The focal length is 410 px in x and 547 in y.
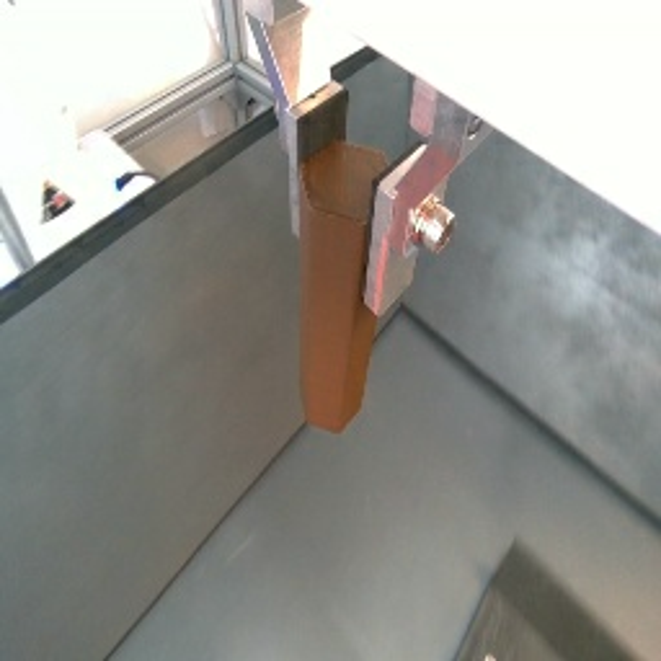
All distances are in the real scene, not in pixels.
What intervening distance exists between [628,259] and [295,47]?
0.412m

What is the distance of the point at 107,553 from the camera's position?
0.327m

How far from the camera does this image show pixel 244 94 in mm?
891

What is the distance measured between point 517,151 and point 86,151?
64.1cm

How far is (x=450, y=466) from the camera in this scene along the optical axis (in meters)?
0.413

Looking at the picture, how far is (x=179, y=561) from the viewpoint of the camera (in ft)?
1.180

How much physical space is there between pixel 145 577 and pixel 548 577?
338 mm

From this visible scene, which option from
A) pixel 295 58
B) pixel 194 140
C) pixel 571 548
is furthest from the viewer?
pixel 194 140

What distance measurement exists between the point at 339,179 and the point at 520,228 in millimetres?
377

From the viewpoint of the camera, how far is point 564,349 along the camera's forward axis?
1.367 feet

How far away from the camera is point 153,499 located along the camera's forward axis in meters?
0.346

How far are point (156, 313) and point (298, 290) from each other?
0.141m

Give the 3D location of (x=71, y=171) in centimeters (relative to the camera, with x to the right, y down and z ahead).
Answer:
(-27.1, -13.1, 43.1)

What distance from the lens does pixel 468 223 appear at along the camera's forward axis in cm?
46.7

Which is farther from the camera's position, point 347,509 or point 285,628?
point 347,509

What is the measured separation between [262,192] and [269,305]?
8.5cm

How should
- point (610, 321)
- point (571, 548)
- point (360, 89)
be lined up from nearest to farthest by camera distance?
1. point (571, 548)
2. point (610, 321)
3. point (360, 89)

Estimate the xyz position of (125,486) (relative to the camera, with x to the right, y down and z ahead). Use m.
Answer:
(-0.164, 0.095, 0.333)

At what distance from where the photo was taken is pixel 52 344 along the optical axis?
0.305 m

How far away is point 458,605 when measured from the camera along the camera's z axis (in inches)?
13.85

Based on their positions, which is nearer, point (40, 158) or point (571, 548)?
point (571, 548)

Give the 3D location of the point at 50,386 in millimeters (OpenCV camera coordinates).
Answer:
(-207, 30, 304)

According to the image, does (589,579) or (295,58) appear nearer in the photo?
(295,58)
